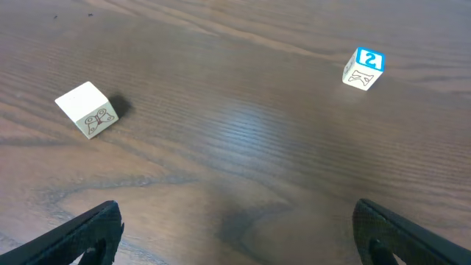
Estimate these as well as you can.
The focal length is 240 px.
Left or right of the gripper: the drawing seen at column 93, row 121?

Left

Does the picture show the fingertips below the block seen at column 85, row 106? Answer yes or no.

Yes

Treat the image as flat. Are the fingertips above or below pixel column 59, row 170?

Below

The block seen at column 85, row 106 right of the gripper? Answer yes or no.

No

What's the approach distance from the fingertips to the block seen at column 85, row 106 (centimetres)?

About 10.9 centimetres

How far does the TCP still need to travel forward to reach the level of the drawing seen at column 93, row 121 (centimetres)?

About 11.0 centimetres

